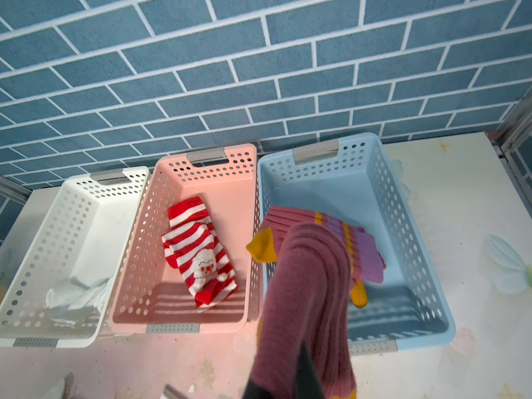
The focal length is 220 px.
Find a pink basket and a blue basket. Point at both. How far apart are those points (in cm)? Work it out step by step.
Pink basket: pixel (154, 306), depth ≈ 40.3 cm
Blue basket: pixel (334, 178), depth ≈ 45.8 cm
Gap in the image plane ≈ 40.5 cm
Depth gap = 45.8 - 40.3 = 5.5 cm
Straight-line distance = sqrt(gap in the image plane^2 + depth gap^2) = sqrt(40.5^2 + 5.5^2) = 40.9 cm
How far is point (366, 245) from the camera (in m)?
0.341
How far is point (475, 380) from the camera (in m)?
0.288
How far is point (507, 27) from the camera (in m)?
0.299
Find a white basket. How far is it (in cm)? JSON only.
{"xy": [79, 244], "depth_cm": 48.8}
